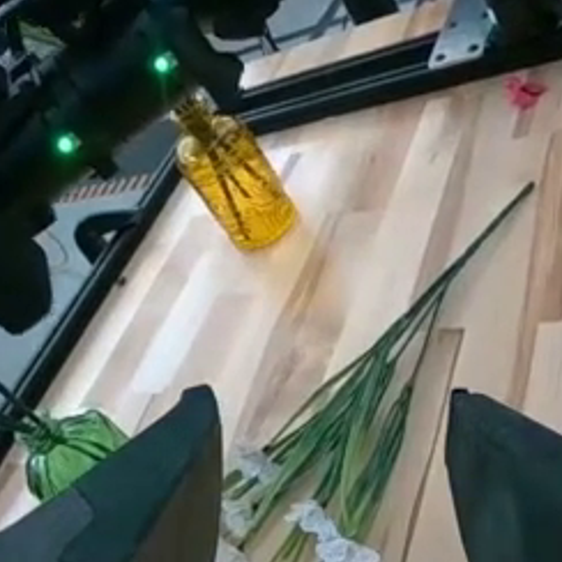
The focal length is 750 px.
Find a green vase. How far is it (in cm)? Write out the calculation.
Position in the image: (81, 438)
Edges: (28, 477), (107, 416)
Size in the image = sqrt((107 - 28)**2 + (477 - 416)**2) = 100 px
Physical size ~ 6.0 cm
Depth = focal length * physical size / size in the image = 750 * 6.0 / 100 = 45.0 cm
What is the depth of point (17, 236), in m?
0.316
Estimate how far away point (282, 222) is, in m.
0.619
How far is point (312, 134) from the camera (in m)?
0.716
